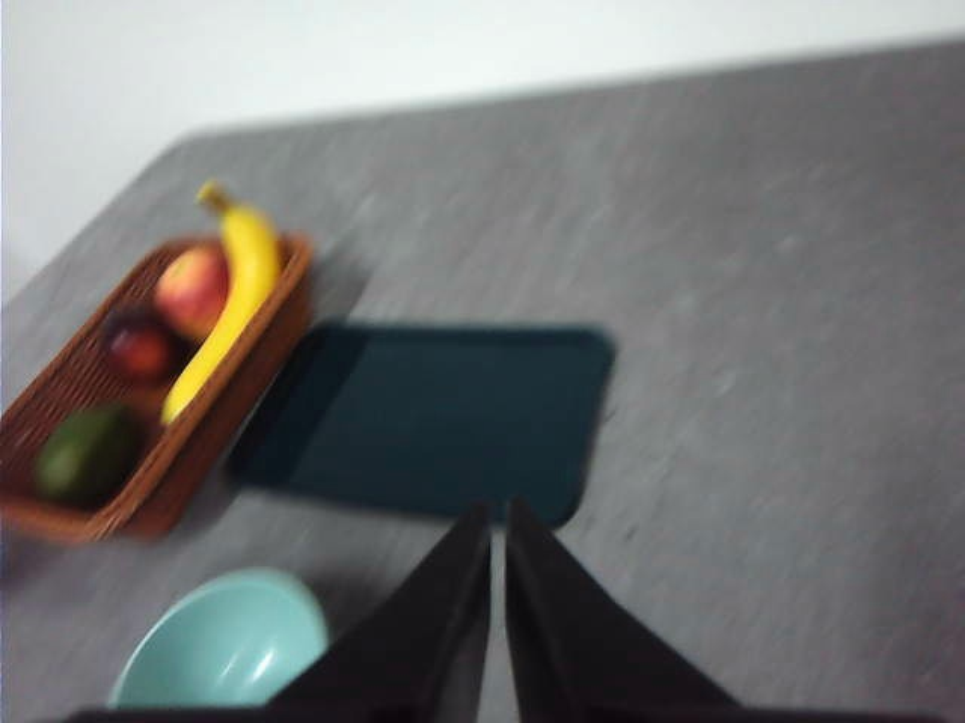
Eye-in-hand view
the dark tray at pixel [430, 414] offset from the fingertips along pointing direction	32.7 cm.
the dark tray at pixel [430, 414] left/right of gripper	Left.
